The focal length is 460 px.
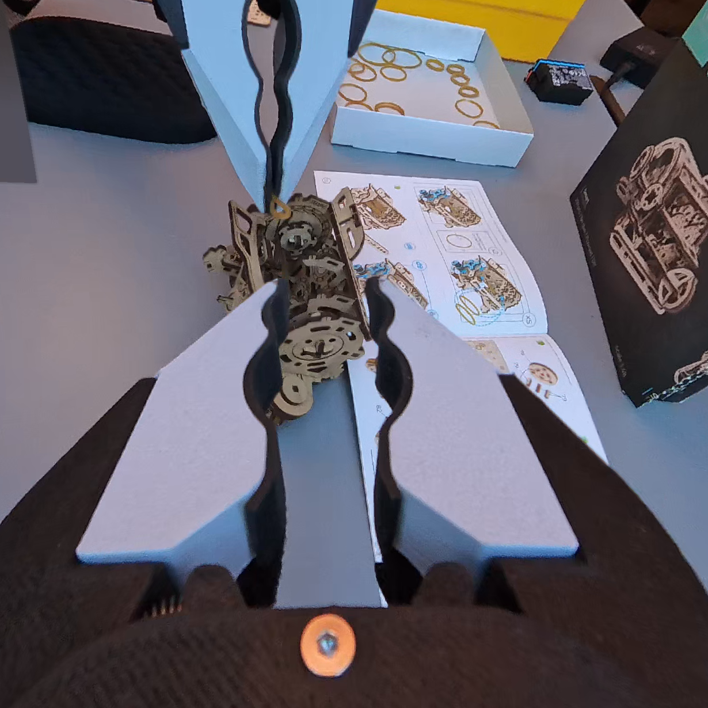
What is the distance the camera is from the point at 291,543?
0.712 feet

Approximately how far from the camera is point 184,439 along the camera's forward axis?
0.08 metres

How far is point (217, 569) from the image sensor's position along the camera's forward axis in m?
0.06

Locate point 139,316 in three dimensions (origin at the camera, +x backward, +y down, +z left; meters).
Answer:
(-0.257, -0.023, 0.122)

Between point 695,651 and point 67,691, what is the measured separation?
68 mm

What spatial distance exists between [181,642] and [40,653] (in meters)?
0.02

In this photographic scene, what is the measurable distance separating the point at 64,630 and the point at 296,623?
0.03 metres

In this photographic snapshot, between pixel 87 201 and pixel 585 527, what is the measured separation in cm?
32.8

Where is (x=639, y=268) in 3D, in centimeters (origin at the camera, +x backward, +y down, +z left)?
(-30.1, -5.7, -18.1)

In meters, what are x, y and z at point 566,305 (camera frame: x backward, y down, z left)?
(-0.332, -0.037, -0.148)

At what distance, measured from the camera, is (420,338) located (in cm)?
10.6

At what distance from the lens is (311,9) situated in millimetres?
150

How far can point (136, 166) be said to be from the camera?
31.5cm

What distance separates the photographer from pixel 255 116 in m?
0.16

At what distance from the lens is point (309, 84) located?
162 mm

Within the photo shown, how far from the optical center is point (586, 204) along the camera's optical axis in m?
0.37

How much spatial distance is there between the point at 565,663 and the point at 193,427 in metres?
0.06
